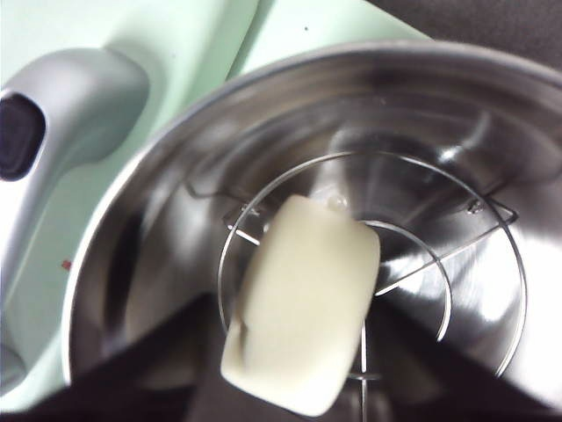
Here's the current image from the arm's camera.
<question>Estimate the true distance between the steel pot seen at column 159, row 202 and the smooth cream bun seen at column 303, row 300. Report lengths in meters.</question>
<answer>0.045 meters.</answer>
<question>I'd like to know the distance between the point at column 212, row 52 and the point at column 178, row 38. Report lengths in meters.</question>
<answer>0.011 meters.</answer>
<question>Distance of the smooth cream bun seen at column 303, row 300 from the lens? Report lengths in meters.</question>
<answer>0.104 meters.</answer>
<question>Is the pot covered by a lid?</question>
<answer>No, the pot is open.</answer>
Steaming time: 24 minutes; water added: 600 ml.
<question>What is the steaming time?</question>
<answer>The steaming time is 24 minutes.</answer>
<question>What is the depth value of the steel pot seen at column 159, row 202? Report lengths in meters.</question>
<answer>0.103 meters.</answer>
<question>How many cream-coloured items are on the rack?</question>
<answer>There is one cream-coloured item on the rack.</answer>
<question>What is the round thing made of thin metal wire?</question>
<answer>It is a wire rack.</answer>
